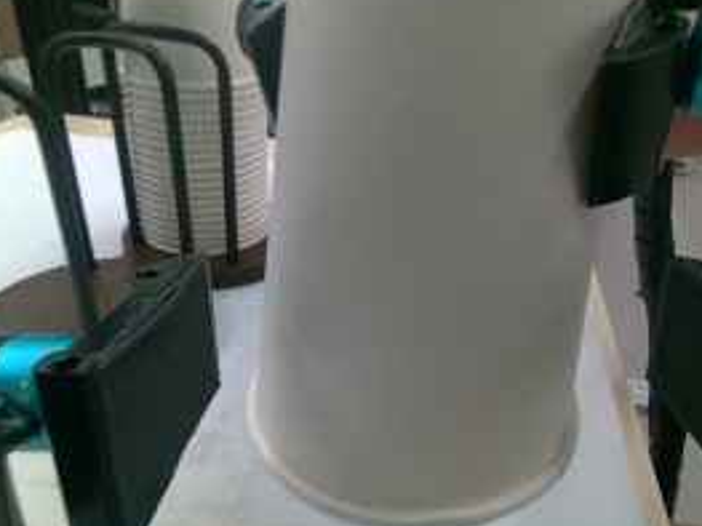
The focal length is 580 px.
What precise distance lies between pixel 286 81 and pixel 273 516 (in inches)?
6.12

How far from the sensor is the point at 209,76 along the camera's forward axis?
0.942ft

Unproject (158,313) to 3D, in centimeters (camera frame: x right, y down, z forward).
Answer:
(-2.7, 0.7, 8.3)

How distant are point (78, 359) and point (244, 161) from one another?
0.848 ft

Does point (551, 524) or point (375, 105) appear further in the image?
point (551, 524)

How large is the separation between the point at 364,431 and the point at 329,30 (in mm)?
63

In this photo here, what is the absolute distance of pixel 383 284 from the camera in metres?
0.089

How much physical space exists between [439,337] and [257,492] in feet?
0.470

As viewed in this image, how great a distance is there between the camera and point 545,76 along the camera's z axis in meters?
0.077

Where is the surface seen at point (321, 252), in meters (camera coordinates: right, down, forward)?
(-0.005, -0.002, 0.093)

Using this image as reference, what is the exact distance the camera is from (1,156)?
1.627 ft

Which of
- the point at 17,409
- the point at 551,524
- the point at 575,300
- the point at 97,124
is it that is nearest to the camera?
the point at 17,409

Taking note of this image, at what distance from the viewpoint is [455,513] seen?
9.9 cm

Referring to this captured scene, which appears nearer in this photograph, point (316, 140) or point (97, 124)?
point (316, 140)

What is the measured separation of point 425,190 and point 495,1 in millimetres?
26

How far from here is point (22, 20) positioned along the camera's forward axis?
132.8cm

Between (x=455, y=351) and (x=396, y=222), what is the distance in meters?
0.023

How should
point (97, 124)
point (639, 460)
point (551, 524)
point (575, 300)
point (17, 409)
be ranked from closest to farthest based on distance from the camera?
1. point (17, 409)
2. point (575, 300)
3. point (551, 524)
4. point (639, 460)
5. point (97, 124)

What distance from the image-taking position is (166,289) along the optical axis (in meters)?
0.090

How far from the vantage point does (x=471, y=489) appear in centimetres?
9.9

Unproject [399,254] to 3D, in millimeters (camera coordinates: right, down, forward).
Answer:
(7, -1, 87)

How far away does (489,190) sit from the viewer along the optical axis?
83mm

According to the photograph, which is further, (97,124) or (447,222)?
(97,124)
